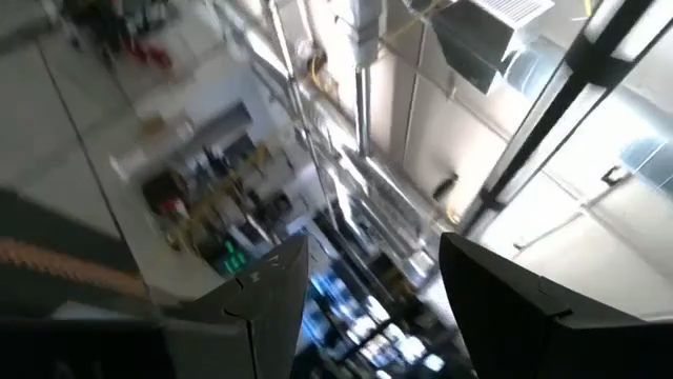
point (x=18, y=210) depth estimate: 178.1 cm
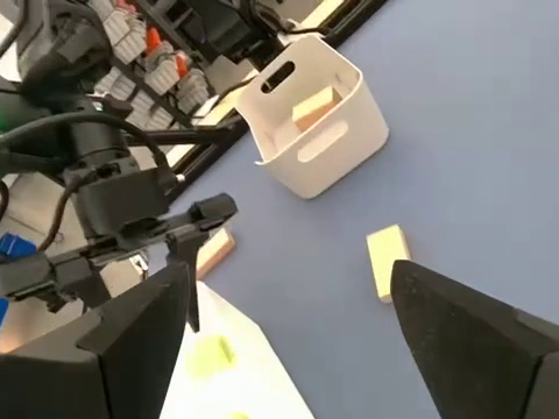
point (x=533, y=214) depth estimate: 28.0 cm
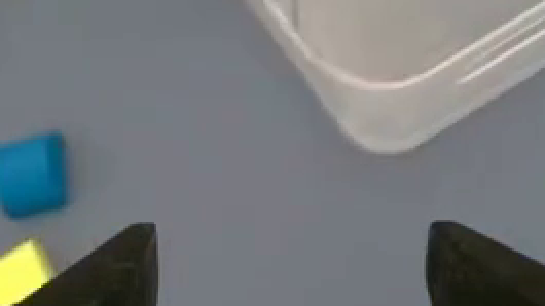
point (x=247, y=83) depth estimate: 32.3 cm
